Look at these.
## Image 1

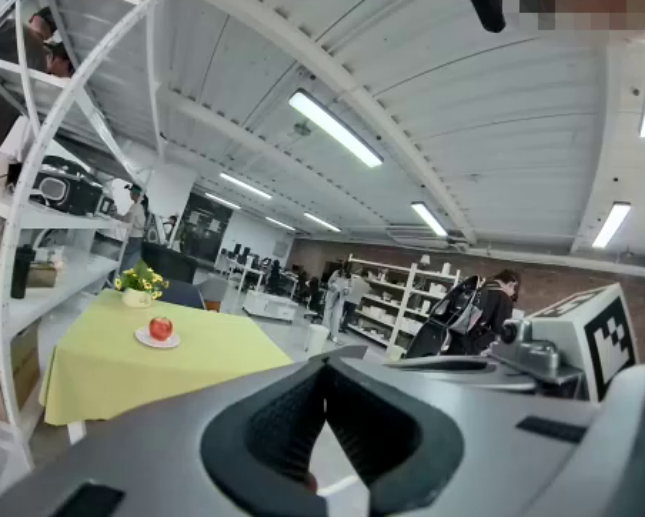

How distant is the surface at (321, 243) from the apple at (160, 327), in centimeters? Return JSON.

{"value_cm": 543}

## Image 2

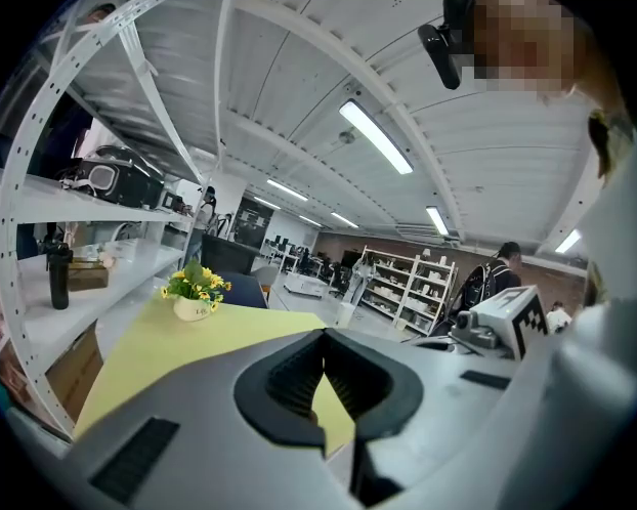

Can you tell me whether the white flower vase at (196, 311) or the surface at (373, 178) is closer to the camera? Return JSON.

{"value": "white flower vase at (196, 311)"}

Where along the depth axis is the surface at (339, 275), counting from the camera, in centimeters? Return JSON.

{"value_cm": 479}

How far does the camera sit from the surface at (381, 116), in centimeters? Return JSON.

{"value_cm": 140}

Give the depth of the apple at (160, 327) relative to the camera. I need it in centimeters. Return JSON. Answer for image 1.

{"value_cm": 59}

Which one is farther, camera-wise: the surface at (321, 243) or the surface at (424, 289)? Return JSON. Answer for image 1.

{"value": "surface at (321, 243)"}

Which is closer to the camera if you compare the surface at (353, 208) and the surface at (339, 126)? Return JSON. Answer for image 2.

{"value": "surface at (339, 126)"}

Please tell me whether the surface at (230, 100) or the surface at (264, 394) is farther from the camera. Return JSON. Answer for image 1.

{"value": "surface at (230, 100)"}

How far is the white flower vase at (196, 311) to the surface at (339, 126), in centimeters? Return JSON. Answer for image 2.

{"value_cm": 259}

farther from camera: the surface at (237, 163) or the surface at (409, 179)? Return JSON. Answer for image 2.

{"value": "surface at (237, 163)"}

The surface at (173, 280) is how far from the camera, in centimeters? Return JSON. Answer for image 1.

{"value_cm": 123}

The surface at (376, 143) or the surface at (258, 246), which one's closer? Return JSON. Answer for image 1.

{"value": "surface at (376, 143)"}

